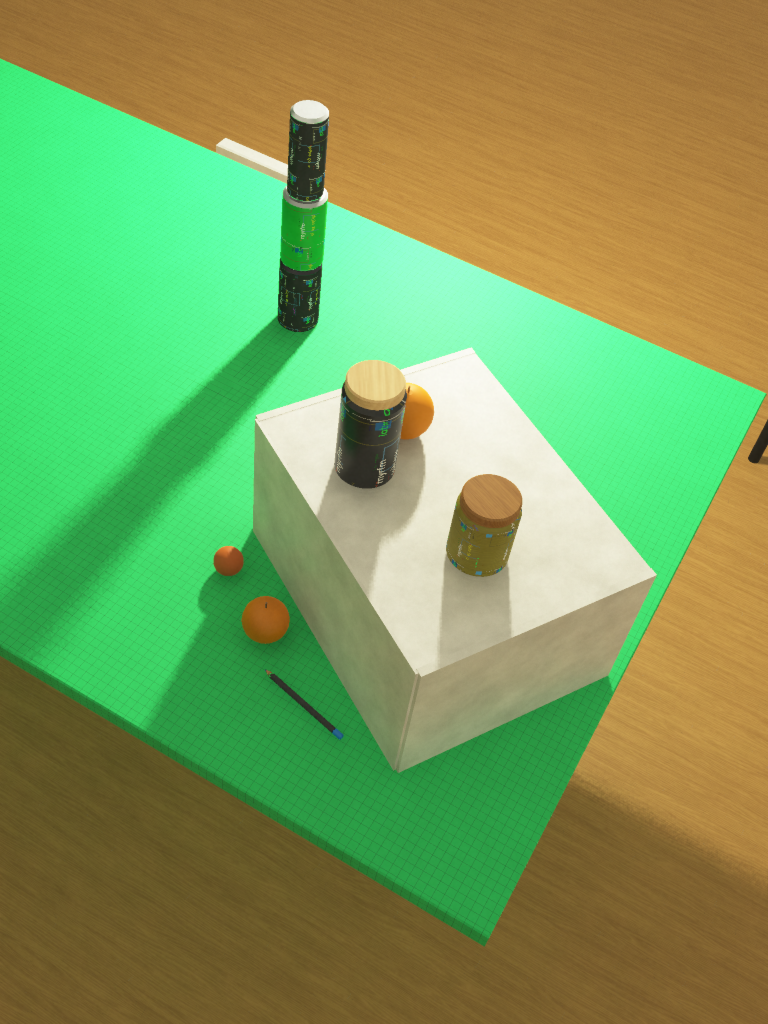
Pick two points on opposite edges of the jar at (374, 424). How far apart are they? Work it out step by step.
True size ≈ 7.0 cm
Endpoints: (339, 419), (401, 429)
Apparent size = sqrt((401 - 339)^2 + (429 - 419)^2) = 63 px
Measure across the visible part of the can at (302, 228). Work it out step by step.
True size ≈ 6.5 cm
Endpoints: (281, 228), (325, 229)
Apparent size = sqrt((325 - 281)^2 + (229 - 228)^2) = 44 px
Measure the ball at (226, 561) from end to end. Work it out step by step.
True size ≈ 3.9 cm
Endpoints: (217, 571), (238, 550)
Apparent size = sqrt((238 - 217)^2 + (571 - 550)^2) = 30 px
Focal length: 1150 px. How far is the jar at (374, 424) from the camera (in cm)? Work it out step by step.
Depth = focal length * true size / apparent size = 1150 * 7.0 / 63 = 127.8 cm
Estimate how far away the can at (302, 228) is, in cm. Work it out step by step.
Depth = focal length * true size / apparent size = 1150 * 6.5 / 44 = 169.9 cm
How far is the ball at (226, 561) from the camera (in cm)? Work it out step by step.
Depth = focal length * true size / apparent size = 1150 * 3.9 / 30 = 149.5 cm
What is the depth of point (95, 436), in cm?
164.9
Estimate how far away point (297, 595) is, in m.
1.48
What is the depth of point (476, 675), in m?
1.26
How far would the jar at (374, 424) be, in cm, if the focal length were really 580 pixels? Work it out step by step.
Depth = focal length * true size / apparent size = 580 * 7.0 / 63 = 64.4 cm
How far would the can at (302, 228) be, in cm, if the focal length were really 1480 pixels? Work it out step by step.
Depth = focal length * true size / apparent size = 1480 * 6.5 / 44 = 218.6 cm
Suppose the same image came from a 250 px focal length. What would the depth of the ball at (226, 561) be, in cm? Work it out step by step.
Depth = focal length * true size / apparent size = 250 * 3.9 / 30 = 32.5 cm
